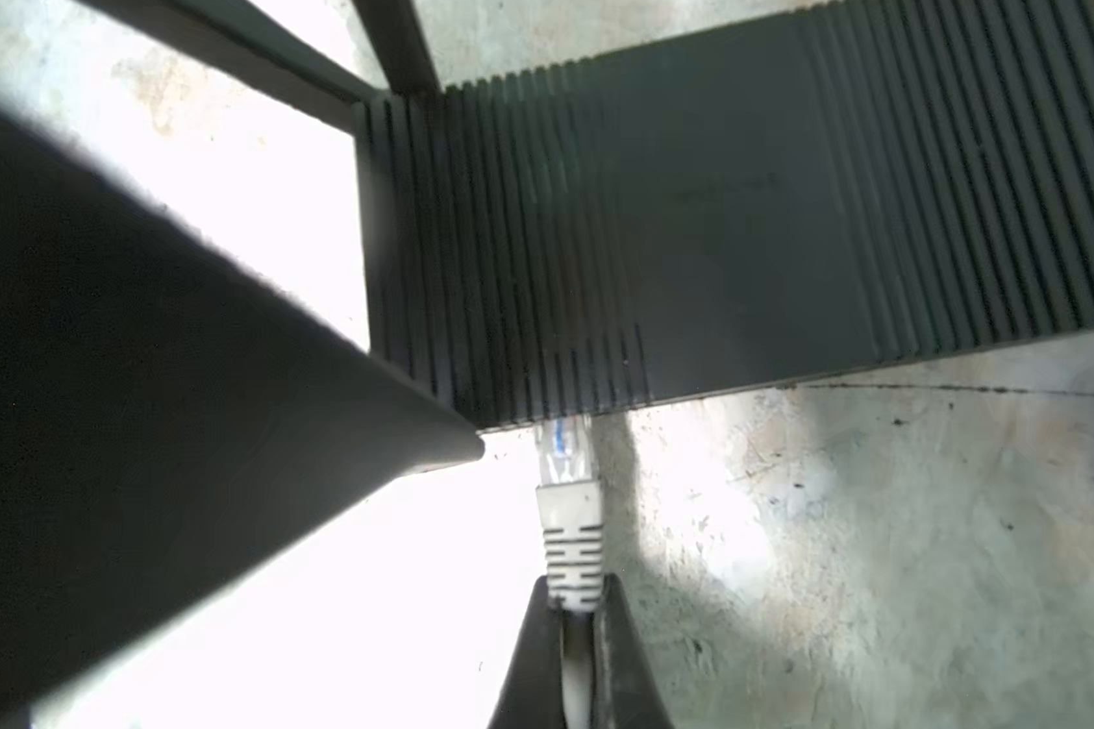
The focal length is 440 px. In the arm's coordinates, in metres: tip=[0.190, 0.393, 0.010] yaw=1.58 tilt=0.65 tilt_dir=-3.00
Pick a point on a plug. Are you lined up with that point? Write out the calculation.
Plug: pixel (566, 449)
Where the gripper would land if it went straight down: (573, 589)
Offset right in the image ~ 0.001 m
Offset up in the image ~ 0.029 m
Image right, in the arm's axes = (cos(yaw), sin(yaw)) = (cos(1.58), sin(1.58)) = (-0.009, 1.000)
Image up, in the arm's axes = (-sin(yaw), cos(yaw)) = (-1.000, -0.009)
Move = offset right * image right + offset up * image up = 0.001 * (-0.009, 1.000) + 0.029 * (-1.000, -0.009) = (-0.029, 0.001) m
Goal = tip + move = (0.190, 0.393) + (-0.029, 0.001) = (0.161, 0.394) m
Length of the move = sqrt((-0.029)**2 + 0.001**2) = 0.029 m
Lined up (within 0.02 m)? 0.029 >= 0.02, so no
